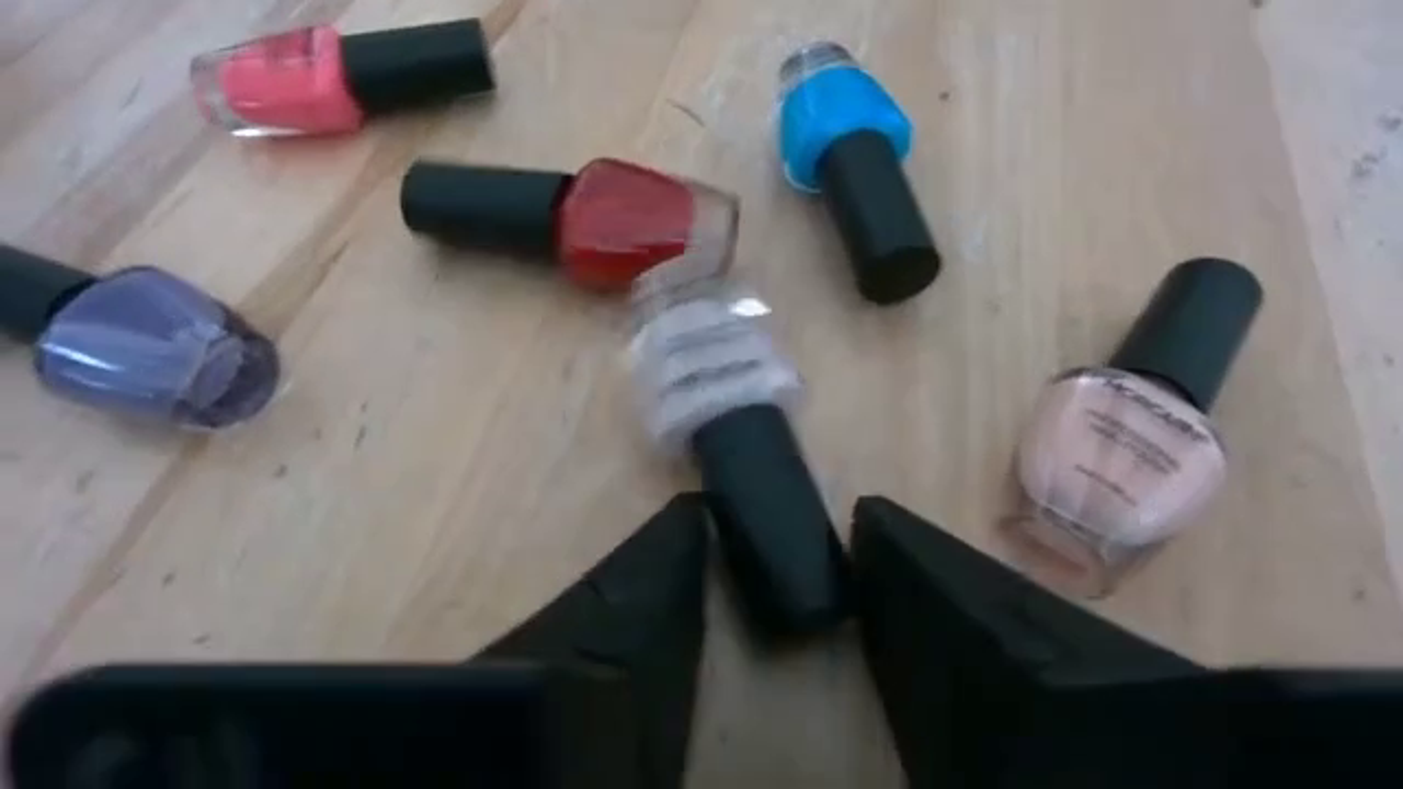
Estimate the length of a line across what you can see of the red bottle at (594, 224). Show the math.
Physical span ≈ 5.8 cm
Edges: (406, 224), (735, 224)
Apparent span = 735 - 406 = 329 px
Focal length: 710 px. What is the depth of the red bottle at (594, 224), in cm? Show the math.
Distance from the camera = focal length × physical span / apparent span = 710 × 5.8 / 329 = 12.5 cm
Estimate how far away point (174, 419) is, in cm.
11.6
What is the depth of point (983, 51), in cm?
16.8
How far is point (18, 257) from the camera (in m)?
0.123
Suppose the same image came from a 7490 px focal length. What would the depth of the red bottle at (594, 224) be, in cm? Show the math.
Distance from the camera = focal length × physical span / apparent span = 7490 × 5.8 / 329 = 132.0 cm
